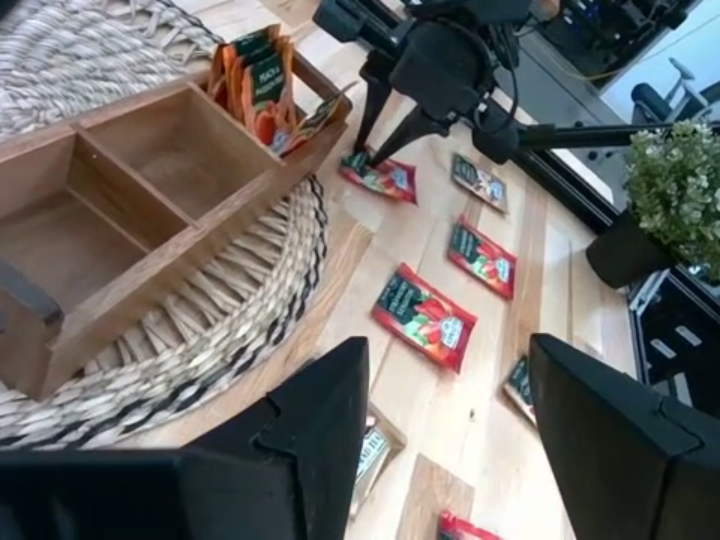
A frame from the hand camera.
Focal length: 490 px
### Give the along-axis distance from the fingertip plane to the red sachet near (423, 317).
23.0 centimetres

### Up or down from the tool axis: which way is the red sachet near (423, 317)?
down

